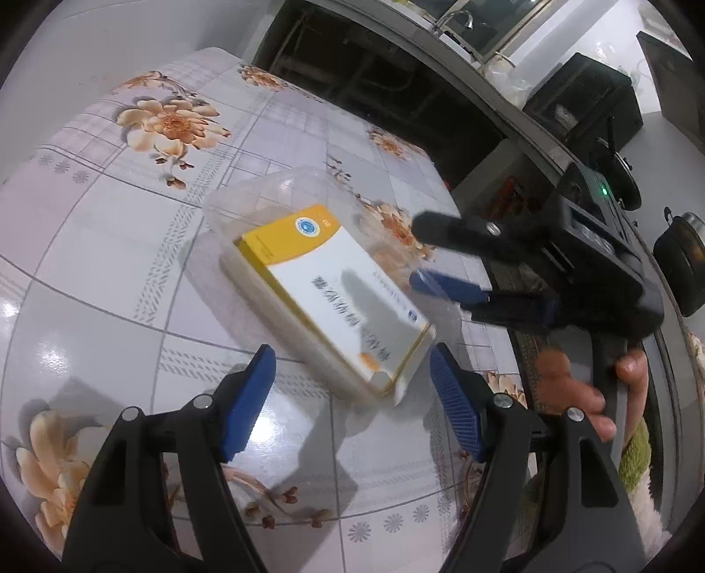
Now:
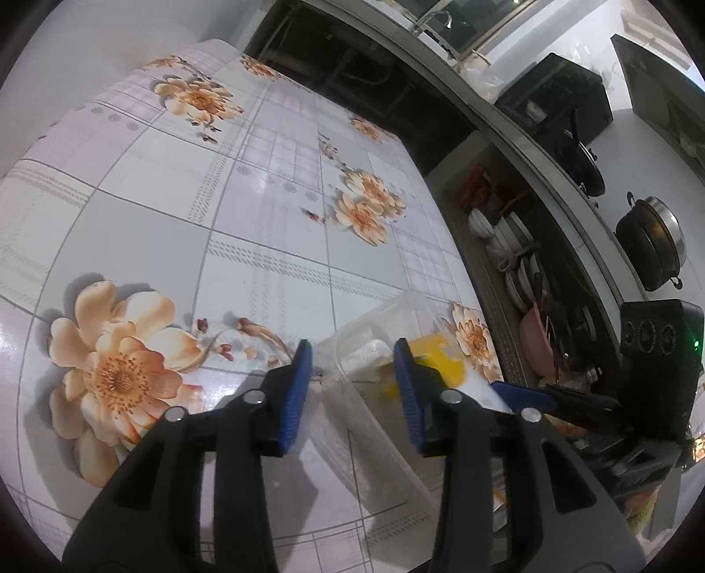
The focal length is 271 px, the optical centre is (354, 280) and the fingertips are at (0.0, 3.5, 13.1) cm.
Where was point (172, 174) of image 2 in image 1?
[120, 245]
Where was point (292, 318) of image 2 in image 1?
[277, 451]
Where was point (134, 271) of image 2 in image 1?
[80, 398]
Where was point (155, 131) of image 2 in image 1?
[108, 180]
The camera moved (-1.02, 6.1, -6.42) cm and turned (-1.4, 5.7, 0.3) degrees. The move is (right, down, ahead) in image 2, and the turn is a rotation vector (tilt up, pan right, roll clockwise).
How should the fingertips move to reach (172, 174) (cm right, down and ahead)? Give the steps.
Same point in image 1: (120, 245)
Lens distortion: too large to triangulate
Estimated depth ≈ 16.7 cm
Right of the camera ≈ -14.3 cm
Down from the camera ≈ -8.4 cm
From the fingertips = (right, down, depth) - fingertips = (-14.3, -8.4, 16.7) - (0.0, 3.5, 13.1) = (-14.3, -11.9, 3.6) cm
Would the fingertips close on that exact spot? no
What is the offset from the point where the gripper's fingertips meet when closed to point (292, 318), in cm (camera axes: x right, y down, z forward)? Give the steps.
Same point in image 1: (277, 451)
Lens distortion: too large to triangulate
Estimated depth ≈ 17.7 cm
Right of the camera = (x - centre x) · depth / focal length = (292 - 354) · 17.7 / 271 = -4.0 cm
Down from the camera = (y - centre y) · depth / focal length = (318 - 280) · 17.7 / 271 = 2.5 cm
From the fingertips = (right, down, depth) - fingertips = (-4.0, 2.5, 17.7) - (0.0, 3.5, 13.1) = (-4.0, -1.0, 4.6) cm
Would the fingertips close on that exact spot? no
